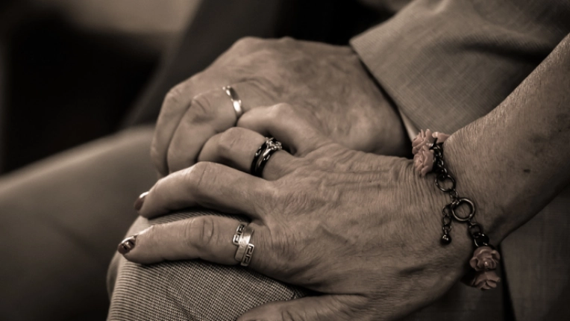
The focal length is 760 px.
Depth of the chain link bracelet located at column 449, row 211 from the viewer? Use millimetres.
approximately 330 mm

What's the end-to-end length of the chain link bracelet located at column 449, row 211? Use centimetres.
approximately 7.4 cm

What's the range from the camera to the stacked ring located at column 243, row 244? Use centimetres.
approximately 32.9 cm

